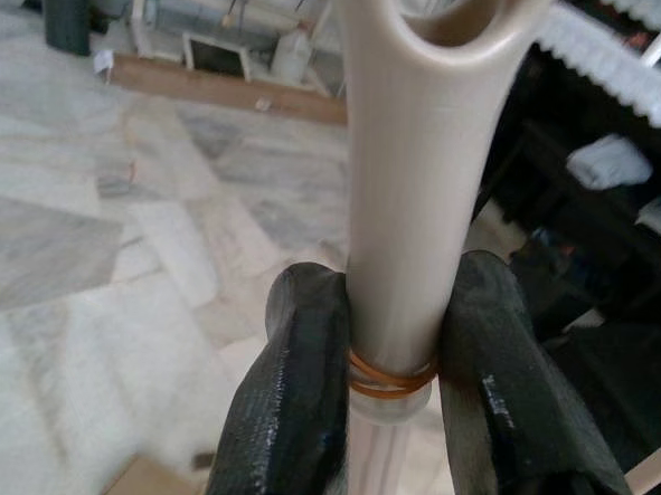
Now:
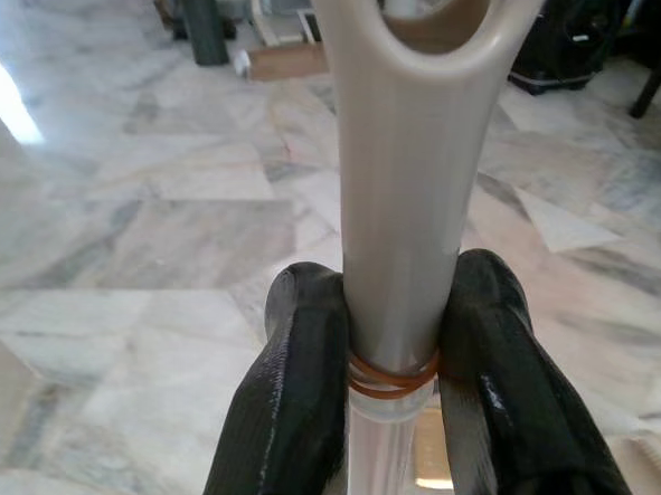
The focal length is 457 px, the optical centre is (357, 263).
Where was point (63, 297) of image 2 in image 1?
out of view
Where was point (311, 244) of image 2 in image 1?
[131, 276]
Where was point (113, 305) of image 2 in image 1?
out of view
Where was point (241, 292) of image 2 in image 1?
[23, 318]
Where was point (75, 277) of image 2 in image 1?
out of view
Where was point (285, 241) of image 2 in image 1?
[100, 268]
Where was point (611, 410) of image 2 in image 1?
out of view
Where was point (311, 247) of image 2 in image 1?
[130, 280]
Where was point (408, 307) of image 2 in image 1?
moved
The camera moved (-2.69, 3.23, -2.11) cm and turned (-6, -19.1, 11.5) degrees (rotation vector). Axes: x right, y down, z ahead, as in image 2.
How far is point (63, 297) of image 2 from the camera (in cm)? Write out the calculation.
Match in image 1: out of view, so can't triangulate
Depth by eye ≈ 100.2 cm
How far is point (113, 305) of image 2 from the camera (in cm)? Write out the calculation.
Match in image 1: out of view, so can't triangulate
Depth by eye ≈ 99.2 cm
